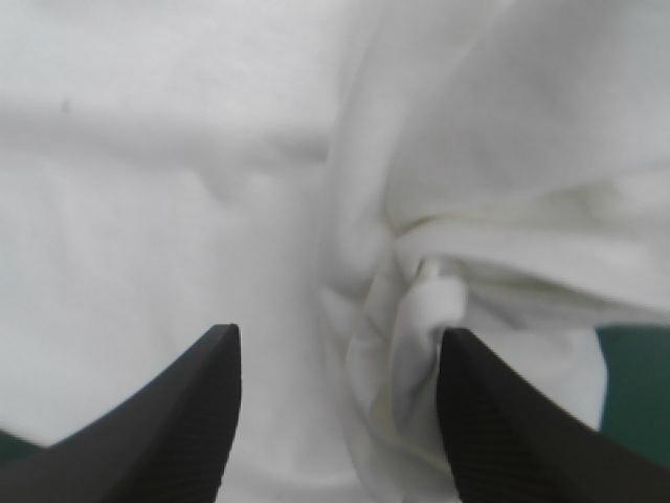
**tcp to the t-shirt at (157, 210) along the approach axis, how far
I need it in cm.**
7 cm

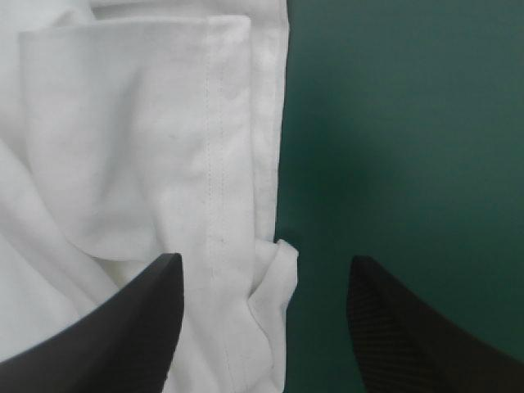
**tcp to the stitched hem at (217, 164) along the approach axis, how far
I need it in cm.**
8 cm

